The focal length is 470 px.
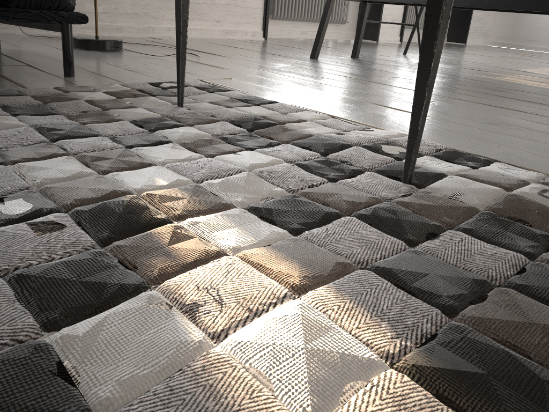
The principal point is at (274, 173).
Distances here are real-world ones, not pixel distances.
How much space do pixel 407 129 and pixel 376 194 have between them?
1.99ft

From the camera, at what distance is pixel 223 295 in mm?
448

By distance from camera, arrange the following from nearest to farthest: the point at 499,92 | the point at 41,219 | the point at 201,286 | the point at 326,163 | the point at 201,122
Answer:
the point at 201,286
the point at 41,219
the point at 326,163
the point at 201,122
the point at 499,92

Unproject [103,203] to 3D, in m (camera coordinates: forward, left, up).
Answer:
(0.62, 0.23, -0.04)

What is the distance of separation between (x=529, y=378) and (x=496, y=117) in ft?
4.50

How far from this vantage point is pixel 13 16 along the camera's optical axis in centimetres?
143

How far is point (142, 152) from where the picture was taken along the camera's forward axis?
2.86 ft

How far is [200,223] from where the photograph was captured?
23.4 inches

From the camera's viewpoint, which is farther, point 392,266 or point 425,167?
point 425,167

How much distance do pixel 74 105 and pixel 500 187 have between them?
0.96 meters

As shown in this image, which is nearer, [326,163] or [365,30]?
[326,163]

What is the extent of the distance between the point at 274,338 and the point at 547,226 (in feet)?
1.58

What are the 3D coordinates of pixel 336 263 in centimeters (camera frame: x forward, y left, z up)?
(52, -7, -10)

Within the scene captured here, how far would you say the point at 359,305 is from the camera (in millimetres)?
451

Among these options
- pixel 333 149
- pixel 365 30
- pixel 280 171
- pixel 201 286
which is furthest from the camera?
pixel 365 30

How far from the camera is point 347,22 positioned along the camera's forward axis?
5.42 meters

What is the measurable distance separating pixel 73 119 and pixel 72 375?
824 millimetres

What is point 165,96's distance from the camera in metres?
1.40

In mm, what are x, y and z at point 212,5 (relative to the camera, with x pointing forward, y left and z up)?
(3870, 510, 1369)

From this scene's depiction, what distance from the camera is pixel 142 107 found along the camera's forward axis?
1.24m

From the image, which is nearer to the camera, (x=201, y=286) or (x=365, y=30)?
(x=201, y=286)

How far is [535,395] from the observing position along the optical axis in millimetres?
362

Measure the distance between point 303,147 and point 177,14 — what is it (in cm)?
51
